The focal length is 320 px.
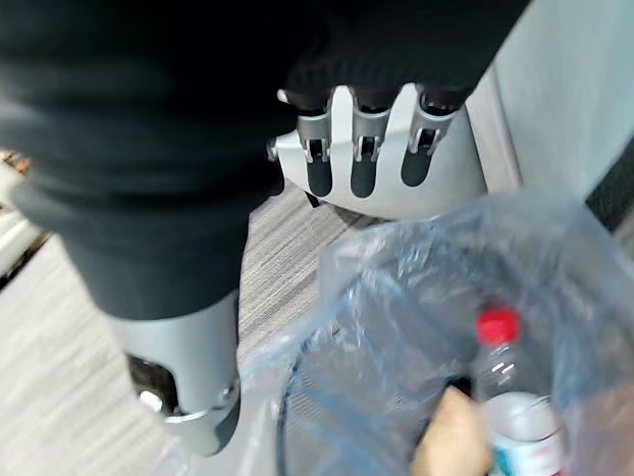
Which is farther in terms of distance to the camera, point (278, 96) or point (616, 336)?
point (616, 336)

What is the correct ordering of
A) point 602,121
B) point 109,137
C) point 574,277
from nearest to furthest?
point 109,137
point 574,277
point 602,121

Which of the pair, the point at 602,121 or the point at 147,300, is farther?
the point at 602,121

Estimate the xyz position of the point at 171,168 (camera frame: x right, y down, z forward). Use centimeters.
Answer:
(-2.3, -1.1, 5.0)

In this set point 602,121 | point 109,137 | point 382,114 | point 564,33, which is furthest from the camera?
point 602,121

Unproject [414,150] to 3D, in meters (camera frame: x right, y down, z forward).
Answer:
(0.045, -0.041, 0.153)

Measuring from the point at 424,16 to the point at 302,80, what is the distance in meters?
0.02

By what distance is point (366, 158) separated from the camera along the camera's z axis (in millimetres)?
160

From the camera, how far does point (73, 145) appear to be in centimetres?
4.5

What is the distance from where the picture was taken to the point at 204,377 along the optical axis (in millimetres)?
77

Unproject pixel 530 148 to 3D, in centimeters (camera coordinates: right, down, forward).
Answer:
(17.7, -7.4, 27.6)

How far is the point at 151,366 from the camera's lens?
0.07 m

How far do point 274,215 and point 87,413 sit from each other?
2.277 feet

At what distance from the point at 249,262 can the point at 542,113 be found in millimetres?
666

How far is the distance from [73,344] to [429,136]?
129.2 centimetres

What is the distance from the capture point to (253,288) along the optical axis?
0.73 metres

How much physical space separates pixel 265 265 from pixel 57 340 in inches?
36.99

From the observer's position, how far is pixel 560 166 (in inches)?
11.13

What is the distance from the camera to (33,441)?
80.7 cm

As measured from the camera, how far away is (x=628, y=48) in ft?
0.88

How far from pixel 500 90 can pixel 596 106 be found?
8.9 centimetres

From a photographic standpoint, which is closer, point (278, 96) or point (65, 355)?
point (278, 96)

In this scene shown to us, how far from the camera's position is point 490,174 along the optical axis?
1.077 feet
